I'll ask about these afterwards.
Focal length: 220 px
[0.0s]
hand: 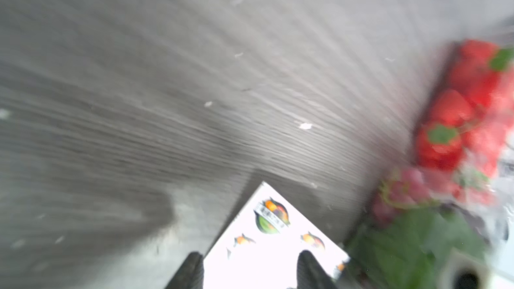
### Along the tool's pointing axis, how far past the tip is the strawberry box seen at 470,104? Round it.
16 cm

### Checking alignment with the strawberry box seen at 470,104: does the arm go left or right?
right

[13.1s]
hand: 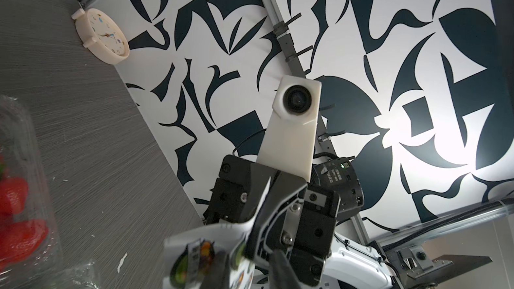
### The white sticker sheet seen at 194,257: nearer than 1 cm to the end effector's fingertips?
nope

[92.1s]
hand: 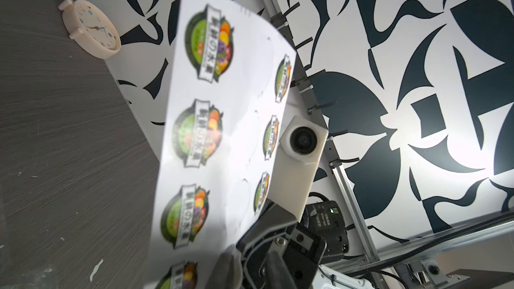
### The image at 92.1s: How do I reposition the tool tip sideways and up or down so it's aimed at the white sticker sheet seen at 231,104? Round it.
left 1 cm, then up 6 cm

